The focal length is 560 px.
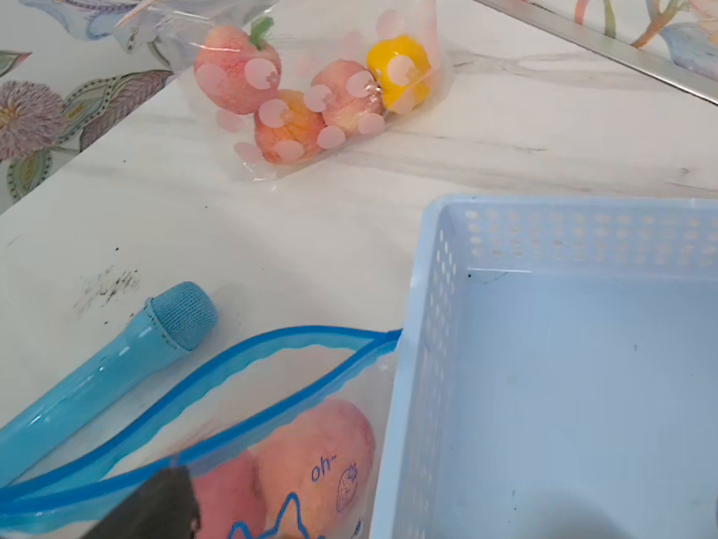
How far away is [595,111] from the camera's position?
47.1cm

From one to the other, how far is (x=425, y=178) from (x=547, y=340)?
0.18m

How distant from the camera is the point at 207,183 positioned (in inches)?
22.02

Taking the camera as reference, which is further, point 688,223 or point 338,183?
point 338,183

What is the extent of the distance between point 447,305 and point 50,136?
1.697ft

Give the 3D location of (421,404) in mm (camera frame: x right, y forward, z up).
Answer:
(39, 335, -71)

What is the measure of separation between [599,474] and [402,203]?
24.9 centimetres

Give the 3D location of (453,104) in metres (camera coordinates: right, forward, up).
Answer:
(0.093, 0.520, 0.151)

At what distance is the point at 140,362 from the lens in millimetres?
446

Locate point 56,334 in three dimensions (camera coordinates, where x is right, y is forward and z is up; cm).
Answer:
(-24.4, 52.3, -4.5)

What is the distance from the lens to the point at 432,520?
35.5cm

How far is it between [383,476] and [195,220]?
0.32 m

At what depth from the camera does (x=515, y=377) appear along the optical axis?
386 mm

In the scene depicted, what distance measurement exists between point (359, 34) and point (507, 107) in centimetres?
15.5

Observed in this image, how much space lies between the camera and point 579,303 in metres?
0.39

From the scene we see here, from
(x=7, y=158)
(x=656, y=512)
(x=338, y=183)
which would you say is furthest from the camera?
(x=7, y=158)

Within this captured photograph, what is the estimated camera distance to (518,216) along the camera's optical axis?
0.36m

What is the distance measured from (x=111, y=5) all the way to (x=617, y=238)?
58.1 cm

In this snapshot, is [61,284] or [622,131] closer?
[622,131]

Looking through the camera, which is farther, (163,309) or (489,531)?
(163,309)

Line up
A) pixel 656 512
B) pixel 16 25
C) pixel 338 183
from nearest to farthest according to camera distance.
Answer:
pixel 656 512
pixel 338 183
pixel 16 25

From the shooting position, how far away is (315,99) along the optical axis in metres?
0.47

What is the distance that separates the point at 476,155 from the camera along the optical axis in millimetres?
485
